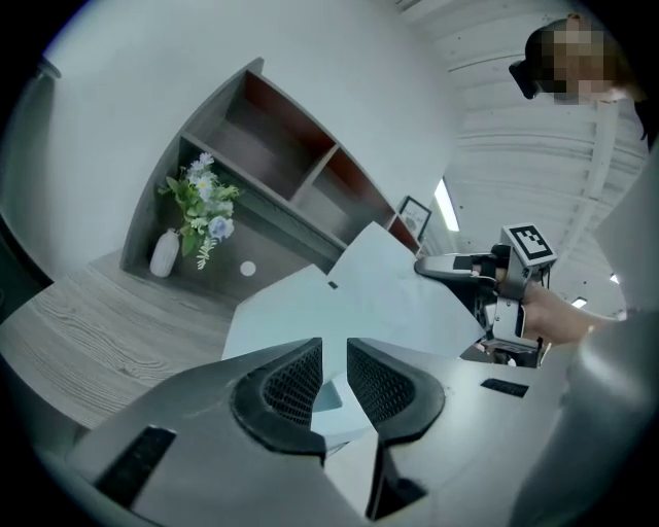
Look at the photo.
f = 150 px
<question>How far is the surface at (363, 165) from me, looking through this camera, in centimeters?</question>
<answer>54.6 centimeters</answer>
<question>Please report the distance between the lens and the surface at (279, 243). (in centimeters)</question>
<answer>49.4 centimeters</answer>
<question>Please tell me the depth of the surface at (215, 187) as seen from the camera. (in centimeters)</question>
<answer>25.4 centimeters</answer>
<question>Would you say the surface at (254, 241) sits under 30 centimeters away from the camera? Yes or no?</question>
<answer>no</answer>
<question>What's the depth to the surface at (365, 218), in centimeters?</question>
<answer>63.1 centimeters</answer>
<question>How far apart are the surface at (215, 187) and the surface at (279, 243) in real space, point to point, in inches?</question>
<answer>10.4 inches</answer>
